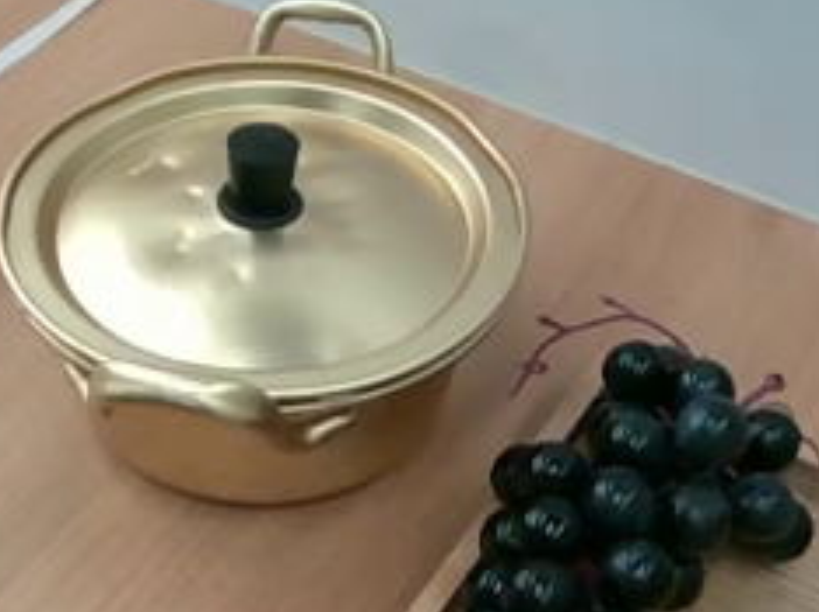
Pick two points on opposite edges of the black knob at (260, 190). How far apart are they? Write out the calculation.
True size: about 3.2 cm
Endpoints: (260, 124), (260, 229)
Size in pixels = 229 - 124 = 105 px
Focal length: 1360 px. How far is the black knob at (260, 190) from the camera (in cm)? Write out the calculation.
Distance from the camera = focal length * true size / size in pixels = 1360 * 3.2 / 105 = 41.4 cm
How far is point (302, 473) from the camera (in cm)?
42.6
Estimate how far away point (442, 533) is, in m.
0.44
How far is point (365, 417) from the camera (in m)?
0.41
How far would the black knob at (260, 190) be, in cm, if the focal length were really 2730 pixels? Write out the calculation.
Distance from the camera = focal length * true size / size in pixels = 2730 * 3.2 / 105 = 83.2 cm
